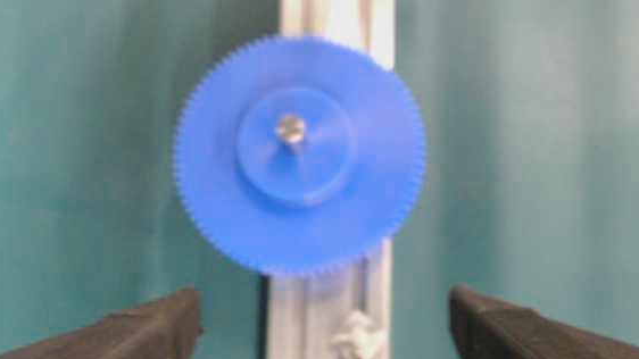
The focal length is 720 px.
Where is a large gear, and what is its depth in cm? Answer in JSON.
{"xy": [298, 147], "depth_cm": 33.1}
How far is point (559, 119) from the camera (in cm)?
40.2
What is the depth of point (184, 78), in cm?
42.1
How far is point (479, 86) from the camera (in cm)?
40.9
